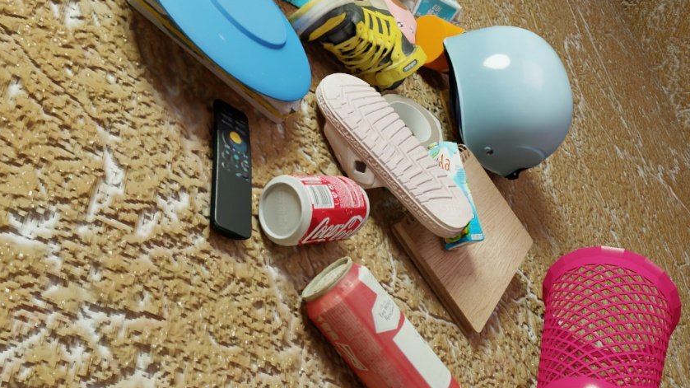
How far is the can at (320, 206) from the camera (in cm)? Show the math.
Opposite edges: (258, 210), (369, 210)
Actual size across the view ≈ 10.5 cm
Size in pixels = 369 - 258 = 111 px
Focal length ≈ 760 px
Distance from the camera = focal length * actual size / size in pixels = 760 * 10.5 / 111 = 71.9 cm
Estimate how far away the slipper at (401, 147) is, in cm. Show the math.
Opposite edges: (323, 78), (456, 235)
Actual size across the view ≈ 23.5 cm
Size in pixels = sqrt((456 - 323)^2 + (235 - 78)^2) = 206 px
Distance from the camera = focal length * actual size / size in pixels = 760 * 23.5 / 206 = 86.7 cm
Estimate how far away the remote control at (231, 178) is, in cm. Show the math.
Opposite edges: (232, 105), (228, 237)
Actual size across the view ≈ 12.0 cm
Size in pixels = sqrt((232 - 228)^2 + (237 - 105)^2) = 132 px
Distance from the camera = focal length * actual size / size in pixels = 760 * 12.0 / 132 = 69.1 cm
